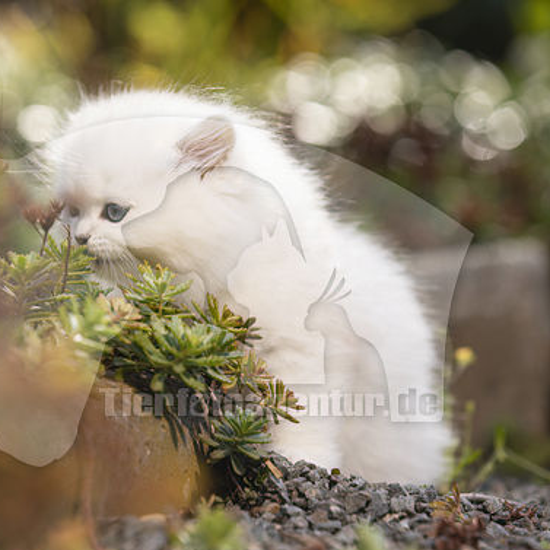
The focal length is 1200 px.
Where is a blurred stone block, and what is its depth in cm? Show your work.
Position in the image: (501, 330)
Opposite edges: (485, 245), (523, 429)
Span in the image = sqrt((523 - 485)**2 + (429 - 245)**2) = 188 px
Physical span ~ 13.6 cm
Depth = focal length * physical span / span in the image = 1200 * 13.6 / 188 = 86.8 cm
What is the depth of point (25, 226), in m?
0.491
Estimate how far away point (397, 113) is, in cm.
104.8
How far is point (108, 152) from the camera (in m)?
0.502
